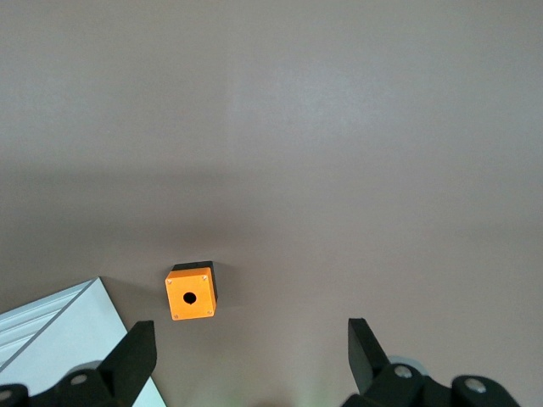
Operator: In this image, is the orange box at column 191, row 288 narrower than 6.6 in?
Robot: yes
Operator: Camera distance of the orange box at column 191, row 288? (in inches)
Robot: 21.8
